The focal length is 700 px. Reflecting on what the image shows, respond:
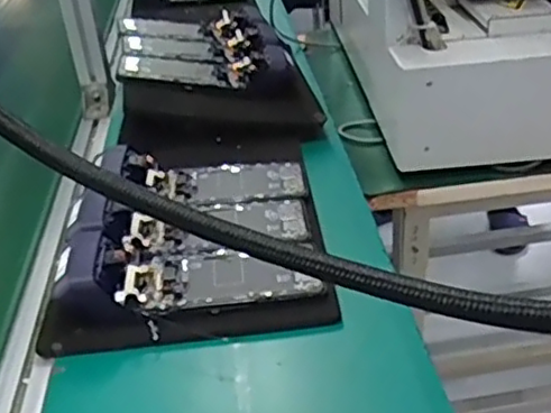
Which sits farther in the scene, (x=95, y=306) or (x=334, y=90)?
(x=334, y=90)

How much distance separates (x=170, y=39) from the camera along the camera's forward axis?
1.020 metres

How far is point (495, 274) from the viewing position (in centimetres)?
175.2

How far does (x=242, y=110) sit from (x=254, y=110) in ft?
0.045

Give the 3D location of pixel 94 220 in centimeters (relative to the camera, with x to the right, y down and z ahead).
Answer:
(-16.6, 1.3, 65.1)

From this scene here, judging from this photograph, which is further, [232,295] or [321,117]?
[321,117]

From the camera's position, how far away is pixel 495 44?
0.775 meters

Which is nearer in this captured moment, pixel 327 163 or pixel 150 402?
pixel 150 402

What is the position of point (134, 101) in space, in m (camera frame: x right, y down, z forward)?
(-0.170, -0.126, 0.850)

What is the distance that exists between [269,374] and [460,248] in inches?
41.58

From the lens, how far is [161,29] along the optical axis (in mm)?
1060

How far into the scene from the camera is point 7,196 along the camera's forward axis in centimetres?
167.8

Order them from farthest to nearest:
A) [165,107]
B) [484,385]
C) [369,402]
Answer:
[484,385] > [165,107] > [369,402]

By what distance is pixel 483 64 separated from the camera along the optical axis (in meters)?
0.730

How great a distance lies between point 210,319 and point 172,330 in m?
0.033

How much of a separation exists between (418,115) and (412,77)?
0.146 ft

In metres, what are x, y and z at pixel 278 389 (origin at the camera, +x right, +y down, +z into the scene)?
(0.003, 0.146, 0.558)

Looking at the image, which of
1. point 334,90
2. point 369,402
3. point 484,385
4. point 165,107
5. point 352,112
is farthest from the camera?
point 484,385

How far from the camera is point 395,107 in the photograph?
0.839m

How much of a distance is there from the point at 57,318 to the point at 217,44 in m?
0.549

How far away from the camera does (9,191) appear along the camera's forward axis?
170.0cm

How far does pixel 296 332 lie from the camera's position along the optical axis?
22.98 inches

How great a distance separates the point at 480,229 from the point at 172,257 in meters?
1.026
